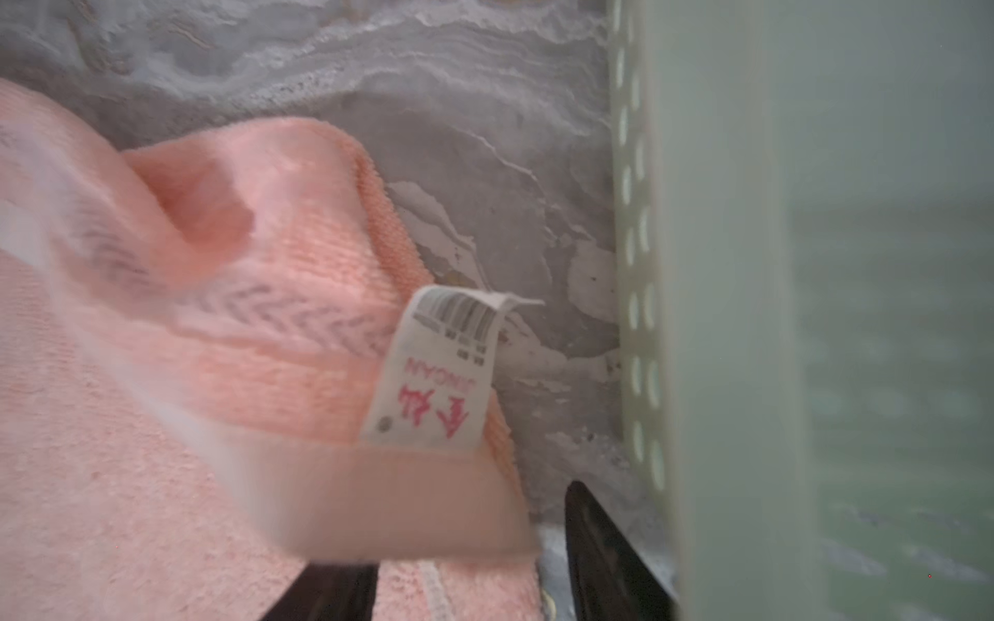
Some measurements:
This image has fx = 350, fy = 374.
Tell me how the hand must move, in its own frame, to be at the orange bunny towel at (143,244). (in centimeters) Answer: left: 8.0 centimetres, up: 6.2 centimetres, forward: 2.1 centimetres
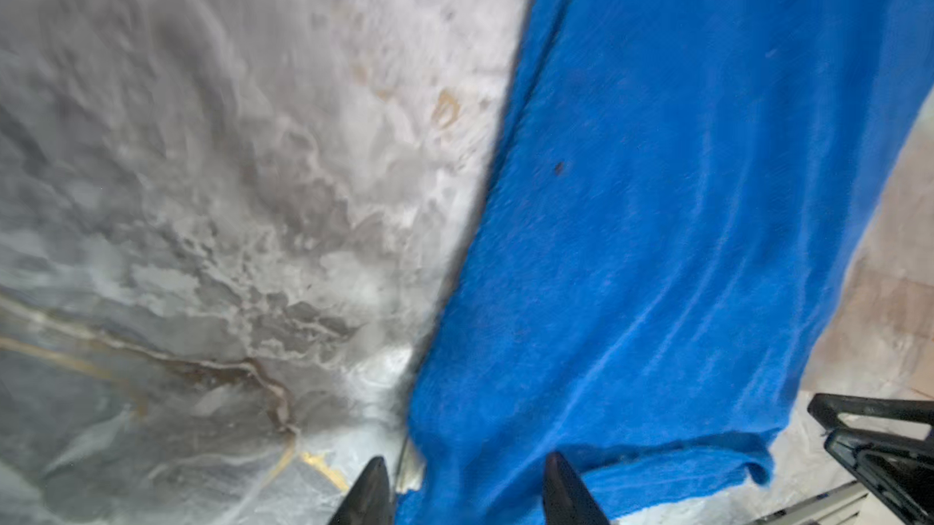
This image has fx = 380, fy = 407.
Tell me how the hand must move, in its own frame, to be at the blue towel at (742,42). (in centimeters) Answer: right: 9.6 centimetres, up: 9.0 centimetres, forward: 8.4 centimetres
